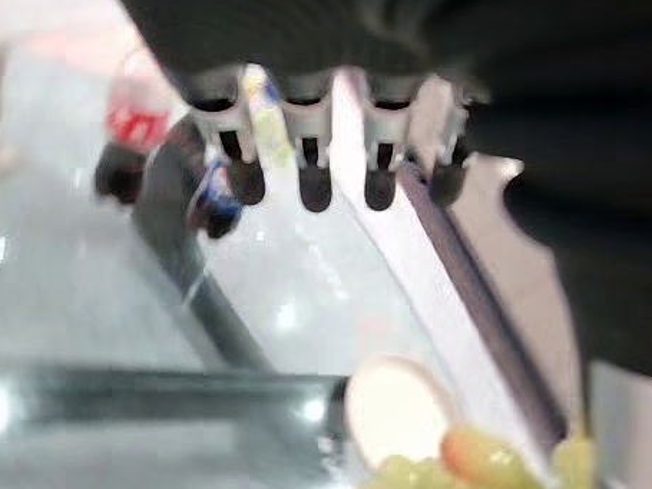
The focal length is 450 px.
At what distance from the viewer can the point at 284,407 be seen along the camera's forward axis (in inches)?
20.46

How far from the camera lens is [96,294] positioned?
1.626 feet

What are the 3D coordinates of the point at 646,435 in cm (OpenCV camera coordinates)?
(6.4, 3.8, 8.2)

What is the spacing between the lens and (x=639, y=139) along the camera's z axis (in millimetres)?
46

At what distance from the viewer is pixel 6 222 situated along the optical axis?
0.494 m

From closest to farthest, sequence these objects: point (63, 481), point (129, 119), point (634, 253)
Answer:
point (634, 253)
point (63, 481)
point (129, 119)

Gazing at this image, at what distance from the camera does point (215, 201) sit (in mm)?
587

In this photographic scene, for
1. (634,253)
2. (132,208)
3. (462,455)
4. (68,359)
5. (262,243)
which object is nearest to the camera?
(634,253)

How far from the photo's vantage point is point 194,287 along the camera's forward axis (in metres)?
0.570

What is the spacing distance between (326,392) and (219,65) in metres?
0.535

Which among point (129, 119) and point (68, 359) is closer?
point (68, 359)

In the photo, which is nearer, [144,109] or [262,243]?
[144,109]

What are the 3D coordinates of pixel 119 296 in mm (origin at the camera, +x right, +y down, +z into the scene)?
(-228, 59, 508)

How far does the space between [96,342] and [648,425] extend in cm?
48.6

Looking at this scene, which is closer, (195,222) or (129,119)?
(129,119)

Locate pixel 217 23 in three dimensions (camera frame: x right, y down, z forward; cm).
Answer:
(-1.4, -2.9, 6.6)

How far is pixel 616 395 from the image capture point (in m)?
0.083

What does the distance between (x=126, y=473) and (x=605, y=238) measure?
0.450 m

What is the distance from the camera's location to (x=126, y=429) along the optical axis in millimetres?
418

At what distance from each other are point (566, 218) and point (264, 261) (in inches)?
24.44

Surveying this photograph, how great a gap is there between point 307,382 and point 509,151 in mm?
536

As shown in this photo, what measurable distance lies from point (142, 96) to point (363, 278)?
0.430m

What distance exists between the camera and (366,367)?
0.613 meters
